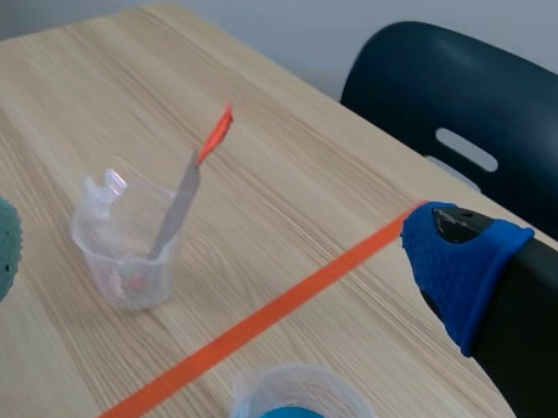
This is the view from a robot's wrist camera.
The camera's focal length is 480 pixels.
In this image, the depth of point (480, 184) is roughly 29 in.
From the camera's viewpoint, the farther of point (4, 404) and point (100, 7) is point (100, 7).
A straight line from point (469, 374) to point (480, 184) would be 15 in long.
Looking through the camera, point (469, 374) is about 17 in away.
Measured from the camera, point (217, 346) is 16 in away.
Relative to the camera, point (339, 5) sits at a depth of 43 in.
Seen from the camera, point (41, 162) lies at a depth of 22 in.
